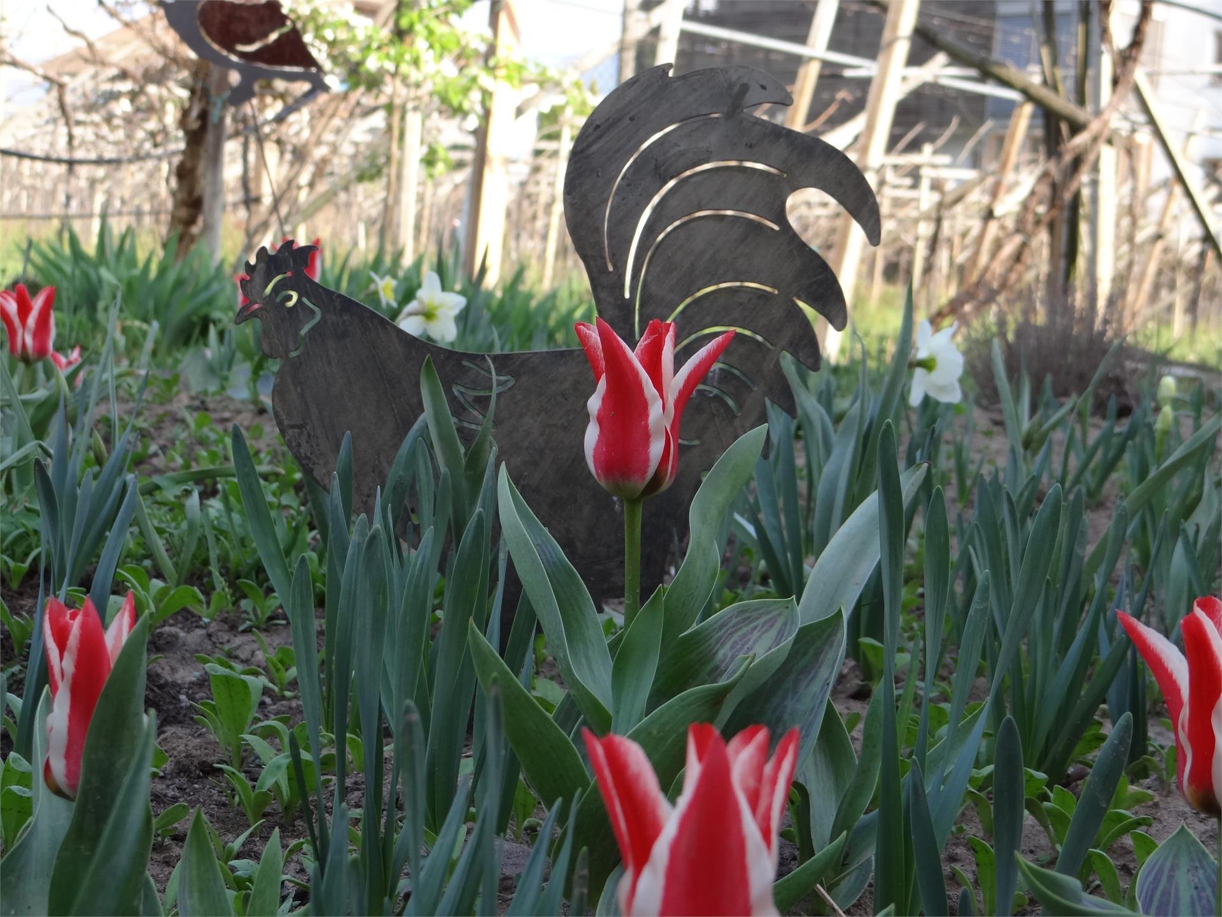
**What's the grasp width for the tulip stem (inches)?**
0.3 inches

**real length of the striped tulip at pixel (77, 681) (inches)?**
2.6 inches

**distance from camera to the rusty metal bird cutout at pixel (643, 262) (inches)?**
40.2 inches

